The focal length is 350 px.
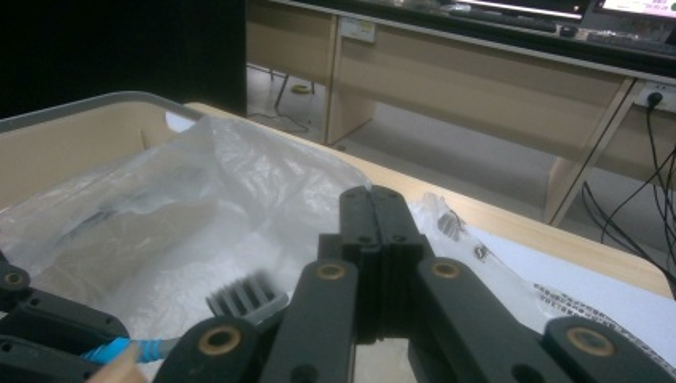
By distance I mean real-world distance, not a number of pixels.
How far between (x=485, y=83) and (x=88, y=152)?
1433 millimetres

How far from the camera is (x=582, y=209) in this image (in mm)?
1713

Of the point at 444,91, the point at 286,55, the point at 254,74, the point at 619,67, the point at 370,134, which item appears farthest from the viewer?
the point at 254,74

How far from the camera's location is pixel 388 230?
0.282ft

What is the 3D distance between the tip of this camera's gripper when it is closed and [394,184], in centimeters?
40.6

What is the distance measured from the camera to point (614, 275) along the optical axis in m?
0.41

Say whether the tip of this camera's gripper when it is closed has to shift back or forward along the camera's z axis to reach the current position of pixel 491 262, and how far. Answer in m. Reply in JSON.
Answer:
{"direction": "forward", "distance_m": 0.178}

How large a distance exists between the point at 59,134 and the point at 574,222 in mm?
1896

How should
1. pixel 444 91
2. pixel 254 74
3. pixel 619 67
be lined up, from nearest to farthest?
pixel 619 67 < pixel 444 91 < pixel 254 74

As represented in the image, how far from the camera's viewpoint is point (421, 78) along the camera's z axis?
1.56 meters

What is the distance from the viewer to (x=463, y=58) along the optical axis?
4.687 ft

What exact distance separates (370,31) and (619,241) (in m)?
1.45

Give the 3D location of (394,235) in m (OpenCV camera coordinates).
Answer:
(0.014, 0.010, 0.083)

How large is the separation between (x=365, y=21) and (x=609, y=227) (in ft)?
4.83

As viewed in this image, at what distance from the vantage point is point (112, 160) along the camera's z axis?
17.34 inches

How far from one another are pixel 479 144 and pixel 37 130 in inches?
90.58

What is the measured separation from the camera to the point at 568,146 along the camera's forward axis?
1.41 m

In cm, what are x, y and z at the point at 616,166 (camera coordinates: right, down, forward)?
(108.9, -9.8, 134.3)

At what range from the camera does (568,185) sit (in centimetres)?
149.3

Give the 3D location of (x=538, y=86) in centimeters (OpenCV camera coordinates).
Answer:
(78.6, -41.1, 135.0)

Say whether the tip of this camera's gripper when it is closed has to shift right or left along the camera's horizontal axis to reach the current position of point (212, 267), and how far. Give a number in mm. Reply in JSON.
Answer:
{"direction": "left", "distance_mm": 123}

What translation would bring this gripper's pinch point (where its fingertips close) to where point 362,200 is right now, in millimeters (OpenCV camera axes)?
(-1, -4, 1)

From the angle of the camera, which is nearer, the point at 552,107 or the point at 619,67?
the point at 619,67

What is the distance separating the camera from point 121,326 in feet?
0.48

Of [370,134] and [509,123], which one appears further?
[370,134]

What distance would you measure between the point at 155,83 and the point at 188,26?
0.25 m

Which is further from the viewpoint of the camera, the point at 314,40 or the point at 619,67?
the point at 314,40
